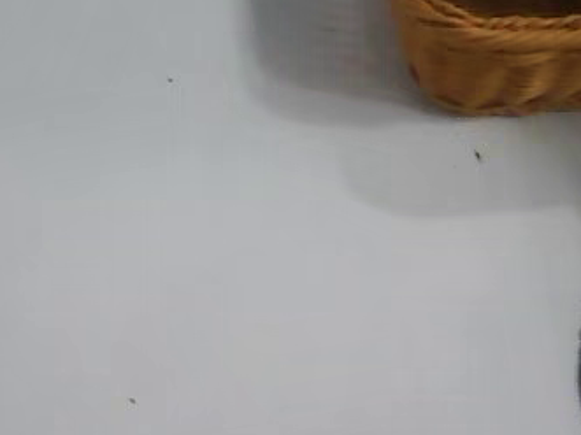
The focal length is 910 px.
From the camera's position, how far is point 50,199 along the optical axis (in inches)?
17.17

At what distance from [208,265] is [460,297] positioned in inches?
4.62

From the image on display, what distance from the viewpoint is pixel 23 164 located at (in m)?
0.446

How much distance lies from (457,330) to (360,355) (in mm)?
46

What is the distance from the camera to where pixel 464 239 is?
1.443ft

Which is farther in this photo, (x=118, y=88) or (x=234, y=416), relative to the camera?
(x=118, y=88)

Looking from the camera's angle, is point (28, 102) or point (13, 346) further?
point (28, 102)

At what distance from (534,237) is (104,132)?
0.220 metres

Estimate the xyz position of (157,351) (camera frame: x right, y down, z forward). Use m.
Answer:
(-0.057, 0.057, 0.395)

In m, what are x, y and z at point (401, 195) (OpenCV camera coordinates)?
(0.055, -0.011, 0.451)

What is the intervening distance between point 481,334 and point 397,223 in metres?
0.067

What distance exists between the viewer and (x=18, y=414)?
14.86 inches

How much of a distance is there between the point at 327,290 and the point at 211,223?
6.4 centimetres

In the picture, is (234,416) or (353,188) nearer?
(234,416)

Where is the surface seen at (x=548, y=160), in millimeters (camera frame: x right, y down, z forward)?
(133, -30, 469)

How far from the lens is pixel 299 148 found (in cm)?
46.4

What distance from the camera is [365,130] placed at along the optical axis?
0.472 metres

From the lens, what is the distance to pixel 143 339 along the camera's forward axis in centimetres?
39.8

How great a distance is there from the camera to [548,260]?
1.432ft

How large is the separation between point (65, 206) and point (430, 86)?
0.629 feet

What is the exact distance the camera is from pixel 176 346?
1.303ft
